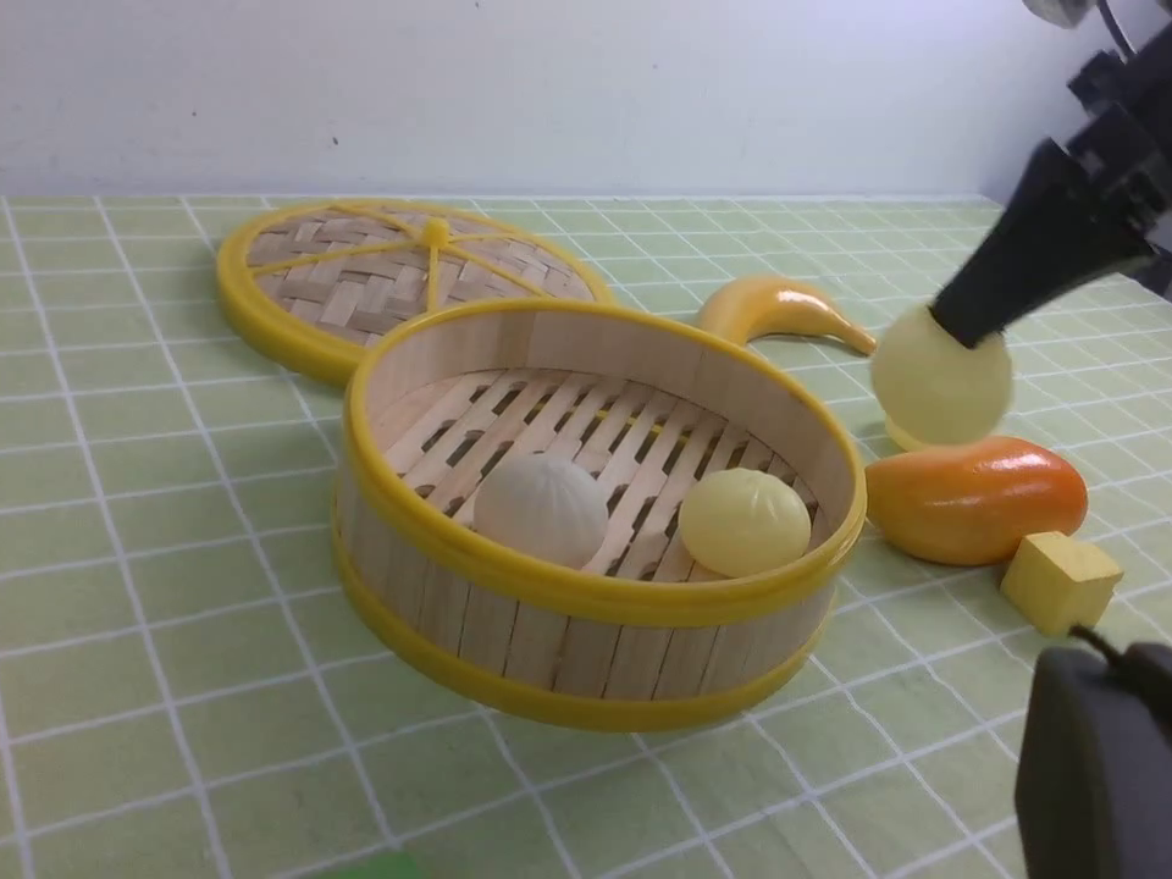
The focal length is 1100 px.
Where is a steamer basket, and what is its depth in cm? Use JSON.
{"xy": [571, 595], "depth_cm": 37.0}
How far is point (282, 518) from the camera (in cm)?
45.5
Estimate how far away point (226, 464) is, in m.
0.476
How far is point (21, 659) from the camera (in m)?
0.367
